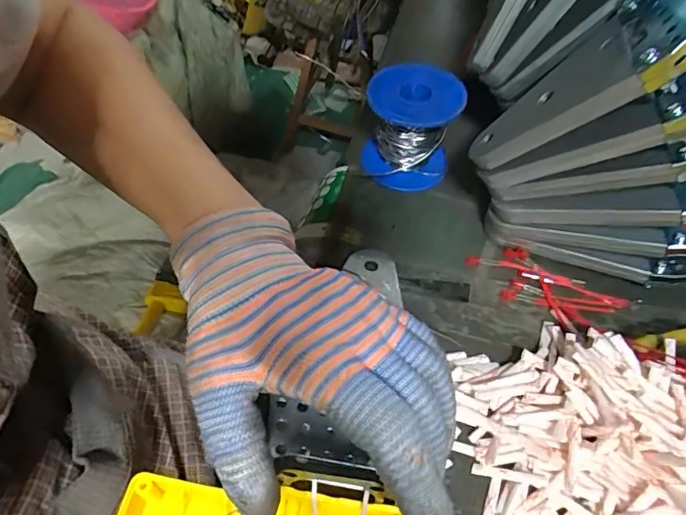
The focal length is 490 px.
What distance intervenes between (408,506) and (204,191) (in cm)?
17.2

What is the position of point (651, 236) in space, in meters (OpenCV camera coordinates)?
(0.171, -0.011, 0.269)

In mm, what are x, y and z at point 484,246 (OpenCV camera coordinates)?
(94, -8, 323)

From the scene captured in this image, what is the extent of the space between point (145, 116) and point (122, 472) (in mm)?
204

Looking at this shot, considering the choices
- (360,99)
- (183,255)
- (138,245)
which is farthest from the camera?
(360,99)

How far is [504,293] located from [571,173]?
8.3 cm

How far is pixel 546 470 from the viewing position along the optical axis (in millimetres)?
231

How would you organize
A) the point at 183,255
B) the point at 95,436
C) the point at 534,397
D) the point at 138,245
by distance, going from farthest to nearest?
the point at 138,245 > the point at 95,436 > the point at 534,397 > the point at 183,255

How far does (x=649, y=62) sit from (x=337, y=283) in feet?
0.524

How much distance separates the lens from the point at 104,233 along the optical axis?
1.233m

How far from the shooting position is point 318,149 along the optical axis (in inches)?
64.75

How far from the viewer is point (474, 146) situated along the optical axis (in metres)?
0.288

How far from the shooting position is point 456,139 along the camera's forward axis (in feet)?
1.264

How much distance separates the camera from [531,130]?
251 mm

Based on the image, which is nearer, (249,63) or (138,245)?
(138,245)

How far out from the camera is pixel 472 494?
232 mm

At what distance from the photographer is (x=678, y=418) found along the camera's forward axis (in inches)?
8.93

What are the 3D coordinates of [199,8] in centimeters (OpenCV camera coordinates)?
(-46.0, -79.8, 156.2)

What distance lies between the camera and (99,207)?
122.5 centimetres

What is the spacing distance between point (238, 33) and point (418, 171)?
1.515m

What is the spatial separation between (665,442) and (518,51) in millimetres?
227

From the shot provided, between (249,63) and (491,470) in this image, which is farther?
(249,63)

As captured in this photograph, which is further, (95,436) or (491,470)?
(95,436)
